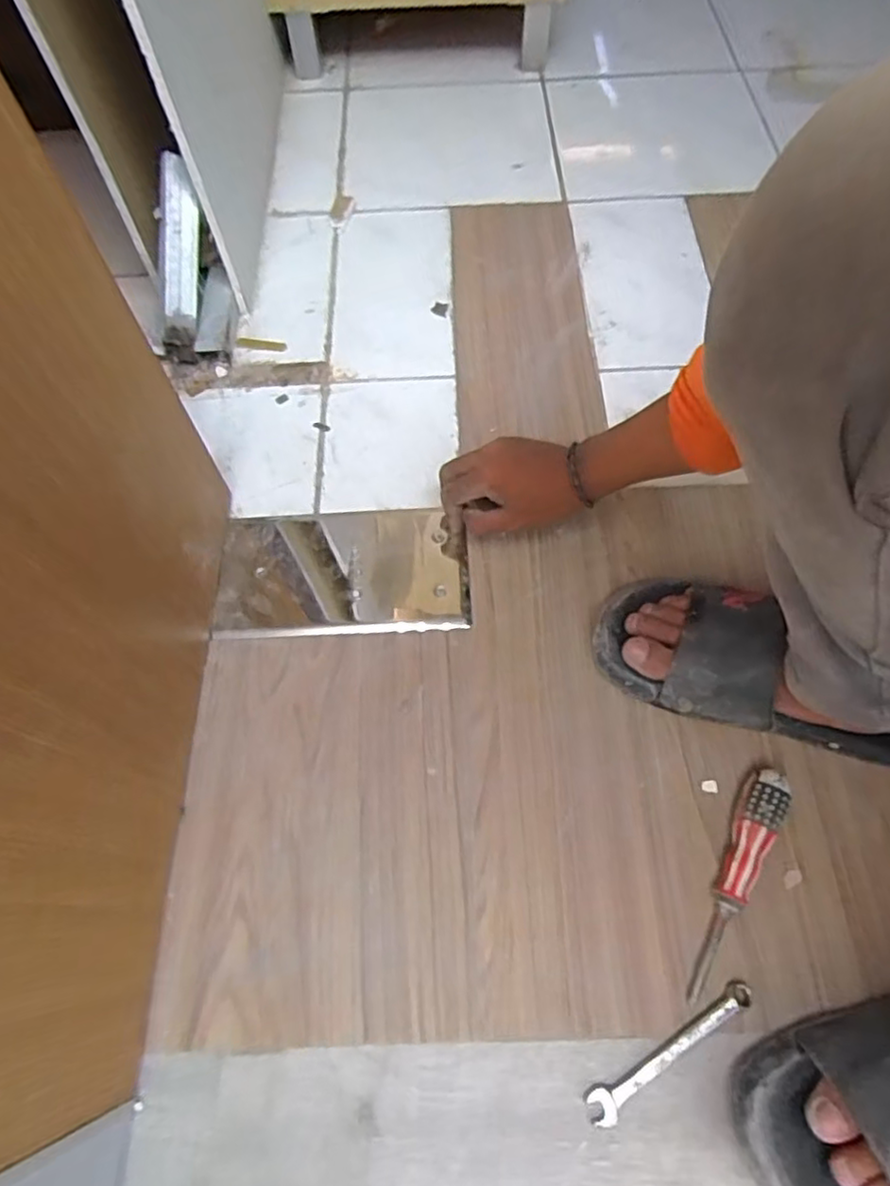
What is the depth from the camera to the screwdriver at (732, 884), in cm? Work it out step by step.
Edge pixels: (773, 769), (695, 1002)
Physical size across the line of sight: about 18.1 cm
Size in pixels = sqrt((773 - 695)^2 + (1002 - 769)^2) = 246 px
Focal length: about 650 px
Distance = focal length * physical size / size in pixels = 650 * 18.1 / 246 = 47.8 cm
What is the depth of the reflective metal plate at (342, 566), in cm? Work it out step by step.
Edge pixels: (221, 579), (469, 568)
Physical size across the line of sight: about 23.3 cm
Size in pixels = sqrt((469 - 221)^2 + (579 - 568)^2) = 248 px
Distance = focal length * physical size / size in pixels = 650 * 23.3 / 248 = 61.1 cm
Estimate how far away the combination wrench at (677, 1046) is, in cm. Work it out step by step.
Edge pixels: (590, 1117), (744, 981)
Physical size across the line of sight: about 14.1 cm
Size in pixels = sqrt((744 - 590)^2 + (1117 - 981)^2) = 205 px
Distance = focal length * physical size / size in pixels = 650 * 14.1 / 205 = 44.7 cm
